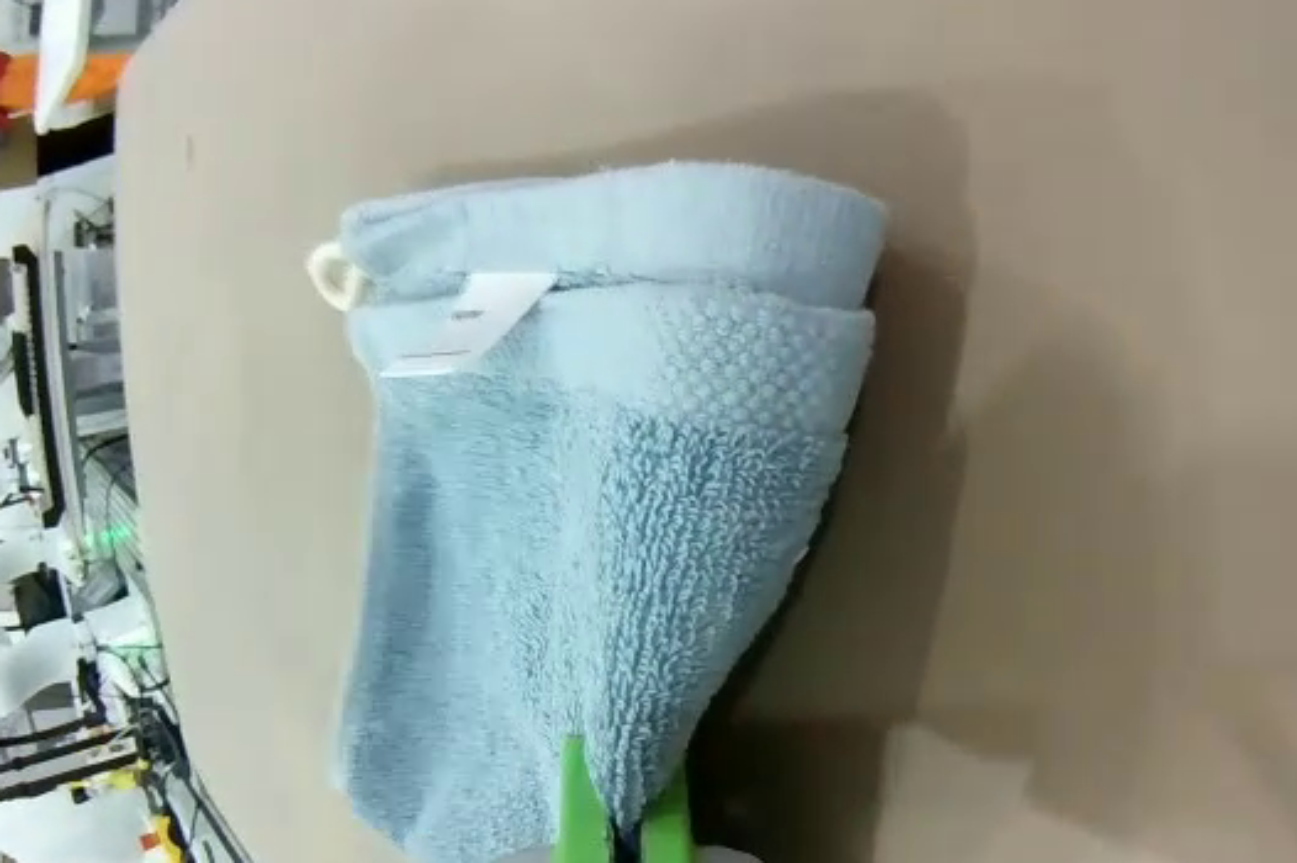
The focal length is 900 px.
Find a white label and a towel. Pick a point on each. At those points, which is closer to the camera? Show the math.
White label: at (494, 302), depth ≈ 17.3 cm
Towel: at (597, 499), depth ≈ 13.5 cm
Depths: 13.5 < 17.3
Answer: towel
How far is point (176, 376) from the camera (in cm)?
49.2
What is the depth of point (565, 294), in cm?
15.3
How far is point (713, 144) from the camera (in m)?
0.15
